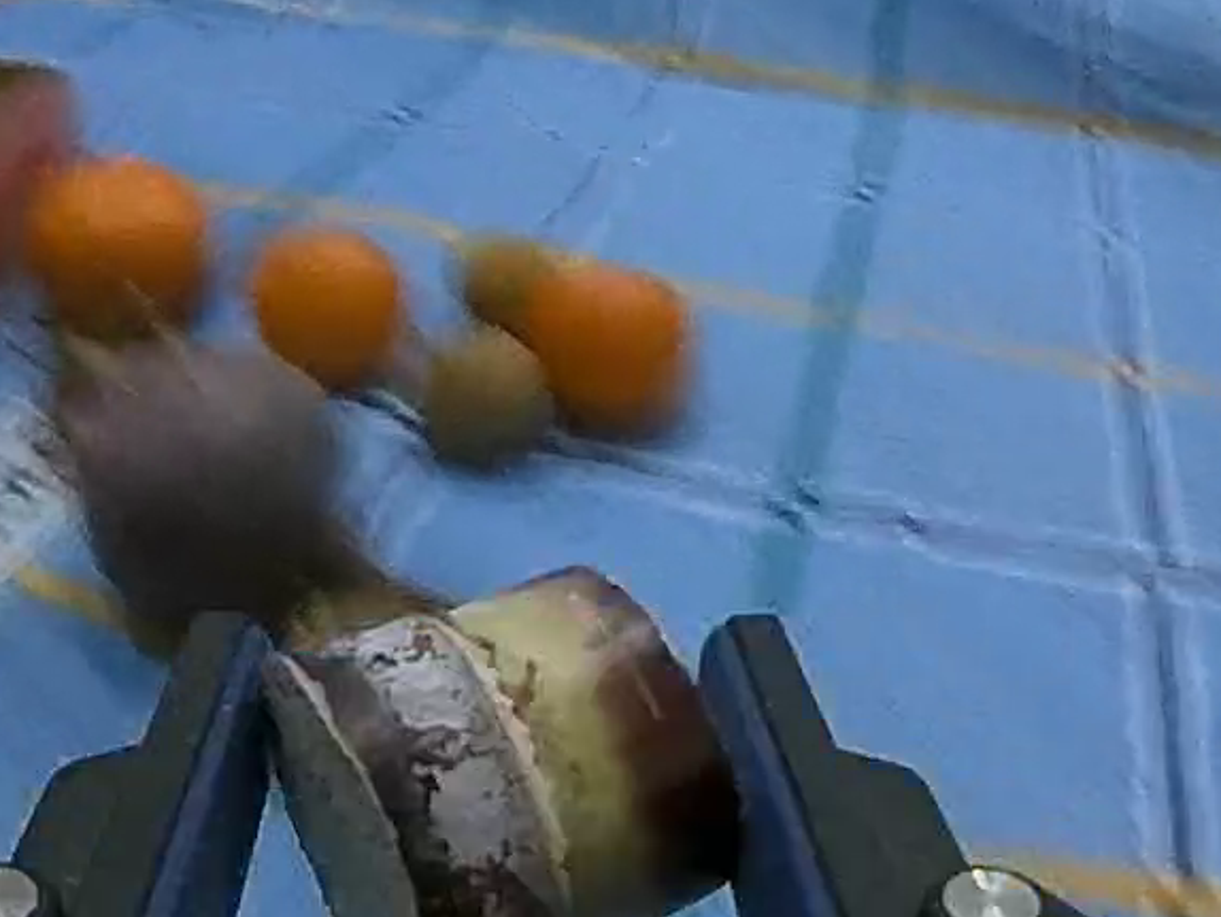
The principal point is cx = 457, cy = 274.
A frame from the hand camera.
> Suppose the camera sits at the origin with axes x right, y forward, z up. Where, in centimeters, is the fruit group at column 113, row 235?
-8.7, 30.6, 1.9
> where is the kiwi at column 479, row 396 relative to the camera? answer as x, y, z in centimeters, using x right, y forward, z up.
0.1, 26.7, -1.7
